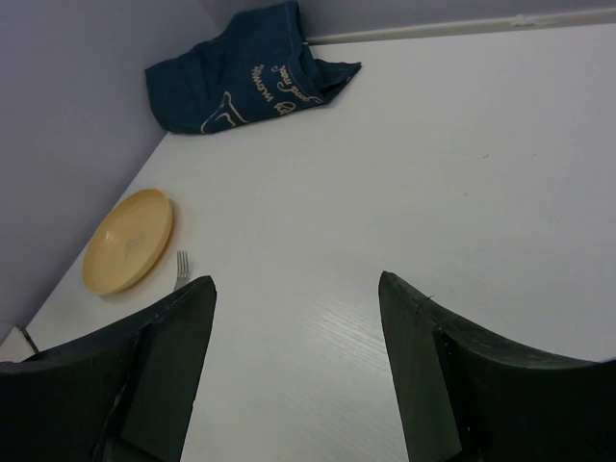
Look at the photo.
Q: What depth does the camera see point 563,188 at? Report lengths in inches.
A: 13.7
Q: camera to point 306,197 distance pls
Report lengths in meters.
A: 0.502
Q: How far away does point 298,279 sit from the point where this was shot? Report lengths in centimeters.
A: 44.0
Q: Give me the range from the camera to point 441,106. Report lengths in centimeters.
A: 47.5
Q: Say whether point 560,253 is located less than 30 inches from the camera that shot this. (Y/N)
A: Y.
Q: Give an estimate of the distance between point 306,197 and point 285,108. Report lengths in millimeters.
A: 185
